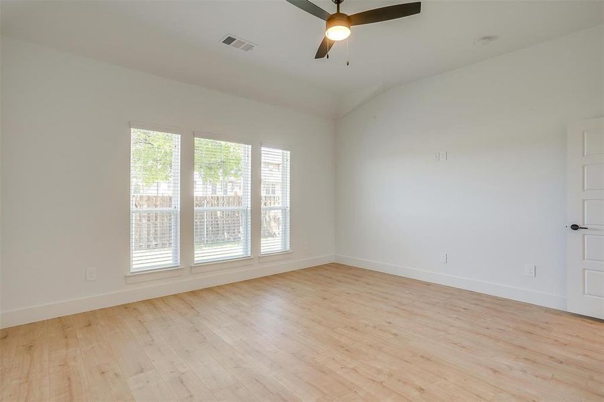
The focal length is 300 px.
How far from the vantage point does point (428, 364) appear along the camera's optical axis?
235 centimetres

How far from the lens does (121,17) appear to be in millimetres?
3082

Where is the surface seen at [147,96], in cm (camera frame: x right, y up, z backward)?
(-198, 134, -385)

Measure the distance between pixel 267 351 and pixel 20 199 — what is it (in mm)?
2928

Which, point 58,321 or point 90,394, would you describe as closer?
point 90,394

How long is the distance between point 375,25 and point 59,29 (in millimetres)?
3265

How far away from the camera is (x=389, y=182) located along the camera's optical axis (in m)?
5.26

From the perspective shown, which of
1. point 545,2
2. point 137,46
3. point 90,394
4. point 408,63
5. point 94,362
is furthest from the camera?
point 408,63

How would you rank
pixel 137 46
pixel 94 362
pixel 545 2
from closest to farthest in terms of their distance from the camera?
1. pixel 94 362
2. pixel 545 2
3. pixel 137 46

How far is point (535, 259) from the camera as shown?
12.3ft

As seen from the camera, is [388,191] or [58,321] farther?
[388,191]

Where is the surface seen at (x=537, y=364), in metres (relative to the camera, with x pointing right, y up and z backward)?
(1.85, -1.28, -2.36)

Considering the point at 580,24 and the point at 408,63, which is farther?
the point at 408,63

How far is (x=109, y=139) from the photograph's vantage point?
3.58m

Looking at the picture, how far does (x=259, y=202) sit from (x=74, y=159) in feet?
8.20

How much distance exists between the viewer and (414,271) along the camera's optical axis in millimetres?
4875

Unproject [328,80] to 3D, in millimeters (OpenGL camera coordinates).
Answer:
(431, 1946, -4844)

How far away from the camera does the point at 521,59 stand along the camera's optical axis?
3811 mm

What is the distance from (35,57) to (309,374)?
409 centimetres

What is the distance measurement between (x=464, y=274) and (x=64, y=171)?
5.24 meters

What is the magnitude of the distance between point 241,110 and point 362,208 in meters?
2.79

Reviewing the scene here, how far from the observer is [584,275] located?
10.8 ft

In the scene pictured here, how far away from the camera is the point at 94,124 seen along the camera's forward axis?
349 cm
